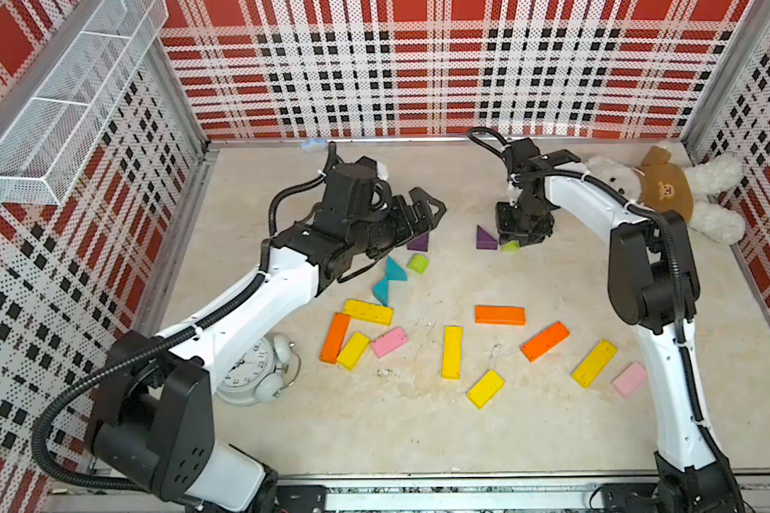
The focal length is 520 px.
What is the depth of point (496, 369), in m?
0.882
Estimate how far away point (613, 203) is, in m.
0.680
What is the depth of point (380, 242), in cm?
72.8
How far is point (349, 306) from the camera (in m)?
0.949
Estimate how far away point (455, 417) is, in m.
0.837
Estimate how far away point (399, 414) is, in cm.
83.8
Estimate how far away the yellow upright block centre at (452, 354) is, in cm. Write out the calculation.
Opposite edges: (452, 326), (452, 381)
Real size ≈ 9.4 cm
Size in pixels = 381 − 326 = 55 px
Distance from the camera = focal length × real size ÷ size in pixels = 520 × 9.4 ÷ 55 = 88.9 cm
